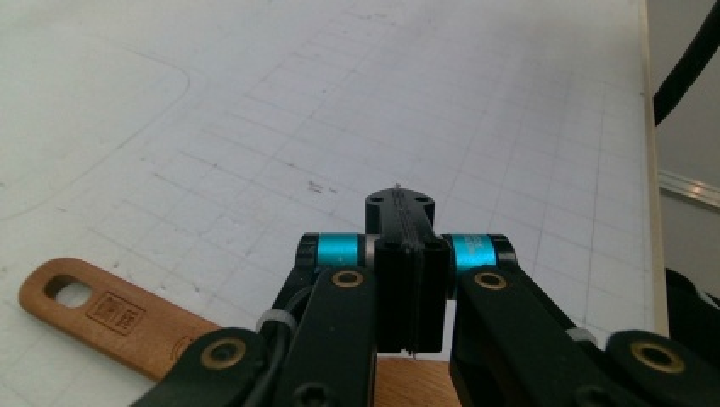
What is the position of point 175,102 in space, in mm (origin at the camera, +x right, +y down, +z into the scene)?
(-114, -62, 228)

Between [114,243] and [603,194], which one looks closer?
[114,243]

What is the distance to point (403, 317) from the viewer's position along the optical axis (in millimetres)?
77

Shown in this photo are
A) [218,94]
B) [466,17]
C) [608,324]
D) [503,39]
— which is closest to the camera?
[608,324]

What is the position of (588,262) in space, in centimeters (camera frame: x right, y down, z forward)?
(10.7, 2.8, 17.0)

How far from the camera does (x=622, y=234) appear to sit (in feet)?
0.59

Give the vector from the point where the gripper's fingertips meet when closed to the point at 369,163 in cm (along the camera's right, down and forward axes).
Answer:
(-0.5, -2.8, 9.0)

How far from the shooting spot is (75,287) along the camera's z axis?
0.15 metres

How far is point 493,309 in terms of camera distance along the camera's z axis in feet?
0.20

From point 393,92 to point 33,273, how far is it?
20.9 centimetres

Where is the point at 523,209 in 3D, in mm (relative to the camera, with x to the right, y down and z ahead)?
(85, 4, 188)

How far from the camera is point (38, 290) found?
14.0 centimetres

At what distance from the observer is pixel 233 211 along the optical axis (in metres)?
0.18

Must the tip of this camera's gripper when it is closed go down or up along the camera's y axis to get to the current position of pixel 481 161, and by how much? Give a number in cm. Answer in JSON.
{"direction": "up", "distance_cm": 3.0}

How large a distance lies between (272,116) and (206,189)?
0.212ft

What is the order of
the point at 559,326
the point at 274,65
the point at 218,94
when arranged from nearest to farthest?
the point at 559,326 → the point at 218,94 → the point at 274,65

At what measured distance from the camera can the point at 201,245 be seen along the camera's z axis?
0.17 m

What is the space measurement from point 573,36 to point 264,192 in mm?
298

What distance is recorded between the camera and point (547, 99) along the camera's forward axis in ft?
0.82

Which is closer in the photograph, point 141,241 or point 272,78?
point 141,241

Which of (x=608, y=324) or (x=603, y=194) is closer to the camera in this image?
(x=608, y=324)

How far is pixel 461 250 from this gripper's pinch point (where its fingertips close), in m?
0.04

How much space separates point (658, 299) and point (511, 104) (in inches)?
5.54

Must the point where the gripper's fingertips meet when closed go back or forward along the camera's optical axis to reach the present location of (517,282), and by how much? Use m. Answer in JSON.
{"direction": "back", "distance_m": 0.044}

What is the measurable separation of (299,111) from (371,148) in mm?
54

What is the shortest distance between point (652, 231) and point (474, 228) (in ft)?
0.30

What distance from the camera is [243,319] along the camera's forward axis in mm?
145
